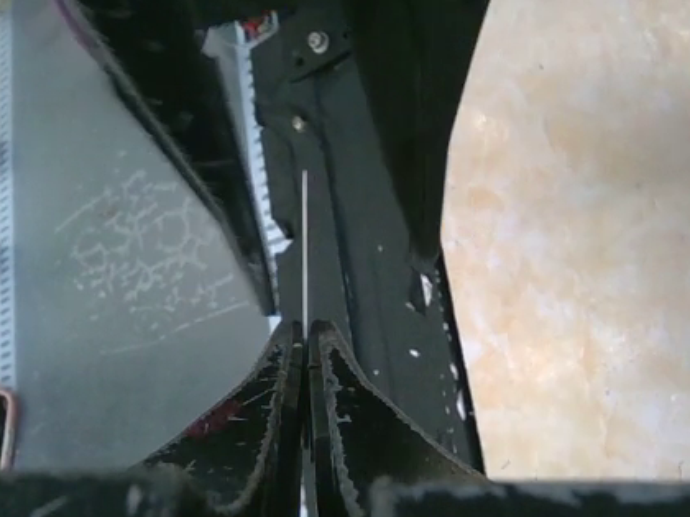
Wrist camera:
what's the gap in depth from the surface at (91, 23) to the surface at (685, 473)
In cm, please. Round it. about 19 cm
what's the gap in depth from the surface at (357, 448) to the surface at (283, 46)
In cm, please. Round it. about 40 cm
what's the gap in depth from the surface at (482, 315) to the surface at (50, 348)
In cm, please. Round it. about 26 cm
Work out how far the surface at (667, 315) is from the camera's viewpoint. In cm, please. Round it. about 32 cm
